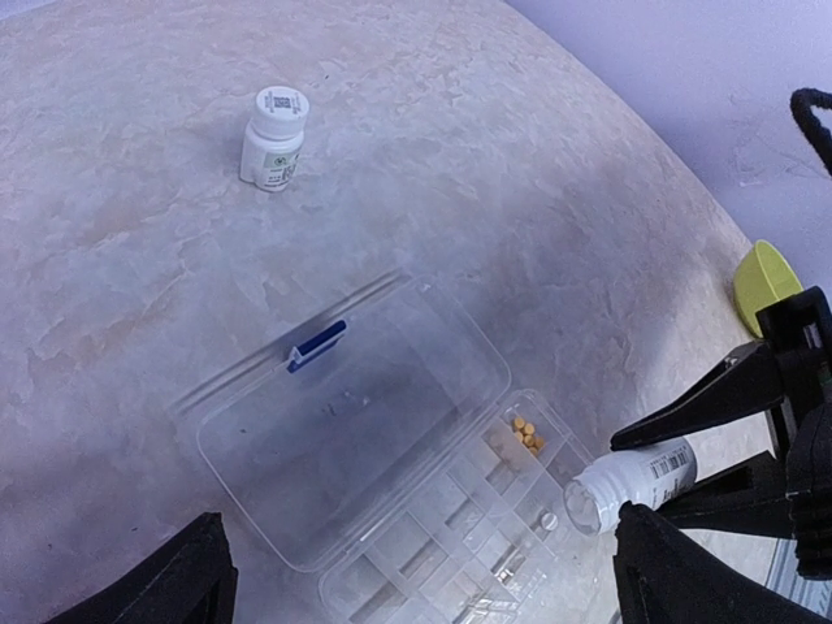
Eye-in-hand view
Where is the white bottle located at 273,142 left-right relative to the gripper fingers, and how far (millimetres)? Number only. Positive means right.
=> -66
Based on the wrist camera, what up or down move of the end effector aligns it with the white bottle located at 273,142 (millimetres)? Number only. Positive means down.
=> -72
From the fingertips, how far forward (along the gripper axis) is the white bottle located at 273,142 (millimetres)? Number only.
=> 147
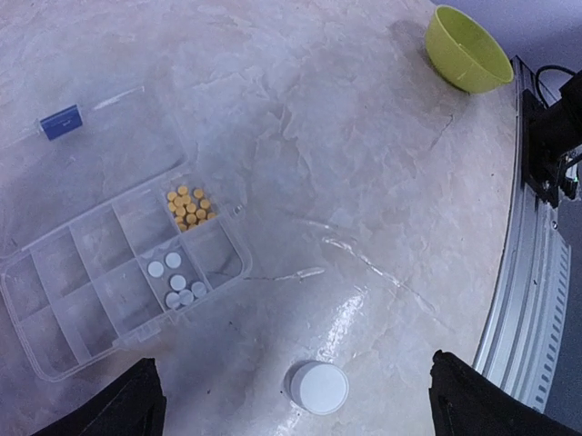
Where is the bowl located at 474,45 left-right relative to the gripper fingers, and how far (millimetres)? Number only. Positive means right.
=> 220
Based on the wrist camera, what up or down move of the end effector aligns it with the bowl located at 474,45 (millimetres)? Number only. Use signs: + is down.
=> -140
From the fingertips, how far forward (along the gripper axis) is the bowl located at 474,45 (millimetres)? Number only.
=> 301
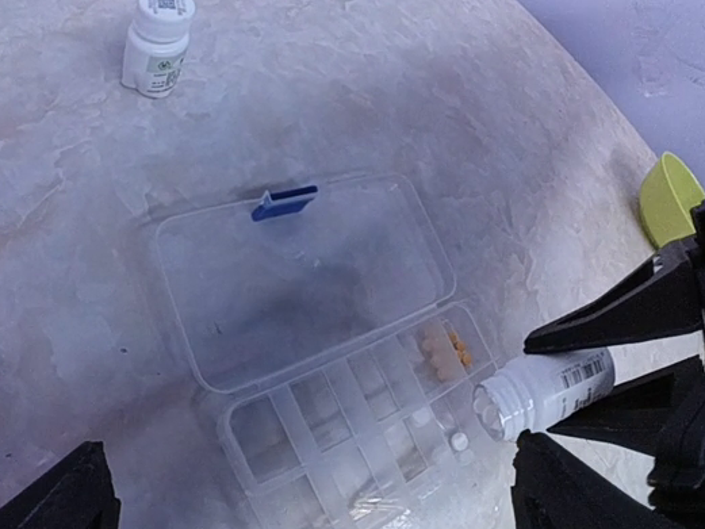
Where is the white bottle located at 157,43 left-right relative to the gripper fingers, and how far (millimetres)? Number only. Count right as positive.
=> -65
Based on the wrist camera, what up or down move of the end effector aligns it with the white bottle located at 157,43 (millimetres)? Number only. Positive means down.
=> -78
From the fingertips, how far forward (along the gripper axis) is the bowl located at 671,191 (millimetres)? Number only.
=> 238
